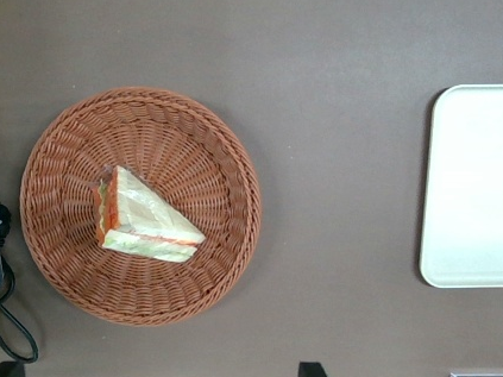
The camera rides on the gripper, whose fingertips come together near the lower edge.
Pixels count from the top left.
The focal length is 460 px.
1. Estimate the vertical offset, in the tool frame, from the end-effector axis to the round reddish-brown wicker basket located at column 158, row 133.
The TCP, moving up or down in the tool frame to center on the round reddish-brown wicker basket located at column 158, row 133, needs to go 0.090 m up.
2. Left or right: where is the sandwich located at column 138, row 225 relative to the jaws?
The sandwich located at column 138, row 225 is positioned to the gripper's left.
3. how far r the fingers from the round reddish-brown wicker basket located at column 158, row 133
The separation between the fingertips and the round reddish-brown wicker basket located at column 158, row 133 measures 0.445 m.
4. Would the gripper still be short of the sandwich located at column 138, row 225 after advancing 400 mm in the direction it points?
No
